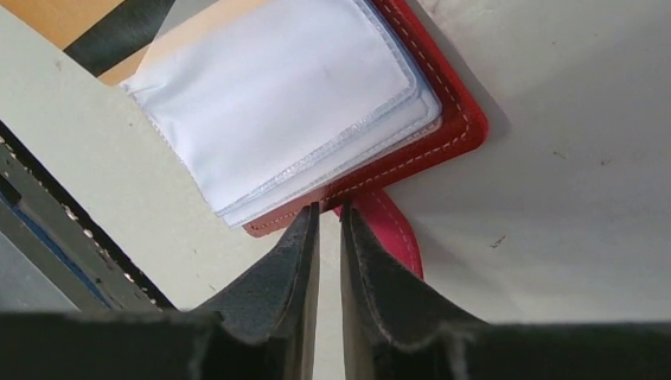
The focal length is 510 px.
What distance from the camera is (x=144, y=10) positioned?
124 millimetres

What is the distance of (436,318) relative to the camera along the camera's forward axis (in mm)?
74

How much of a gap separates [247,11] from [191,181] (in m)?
0.095

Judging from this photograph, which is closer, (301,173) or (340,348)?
(301,173)

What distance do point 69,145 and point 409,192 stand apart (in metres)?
0.168

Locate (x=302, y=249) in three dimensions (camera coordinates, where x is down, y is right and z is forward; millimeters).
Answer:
(12, -7, 105)

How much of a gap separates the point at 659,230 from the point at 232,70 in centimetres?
10.3

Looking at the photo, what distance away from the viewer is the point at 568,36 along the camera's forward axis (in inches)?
3.64

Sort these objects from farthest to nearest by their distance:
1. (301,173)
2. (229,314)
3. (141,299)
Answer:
(141,299)
(301,173)
(229,314)

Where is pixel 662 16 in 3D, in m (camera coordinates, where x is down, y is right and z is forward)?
(-0.029, 0.054, 0.083)

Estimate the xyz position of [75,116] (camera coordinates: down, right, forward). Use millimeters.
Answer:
(-30, -108, 209)

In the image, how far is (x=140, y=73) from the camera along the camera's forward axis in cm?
13.9

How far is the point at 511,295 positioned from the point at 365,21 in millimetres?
87

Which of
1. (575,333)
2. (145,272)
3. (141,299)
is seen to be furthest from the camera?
(141,299)

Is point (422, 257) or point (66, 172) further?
point (66, 172)

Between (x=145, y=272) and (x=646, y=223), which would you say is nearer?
(x=646, y=223)

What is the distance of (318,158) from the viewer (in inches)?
5.07

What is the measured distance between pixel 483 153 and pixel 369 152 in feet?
0.087

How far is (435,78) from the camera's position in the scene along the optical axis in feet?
0.353

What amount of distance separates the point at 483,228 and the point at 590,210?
2.8 centimetres

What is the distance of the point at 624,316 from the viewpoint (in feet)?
0.423

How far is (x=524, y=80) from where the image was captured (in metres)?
0.102

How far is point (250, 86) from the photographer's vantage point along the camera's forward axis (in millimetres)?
126
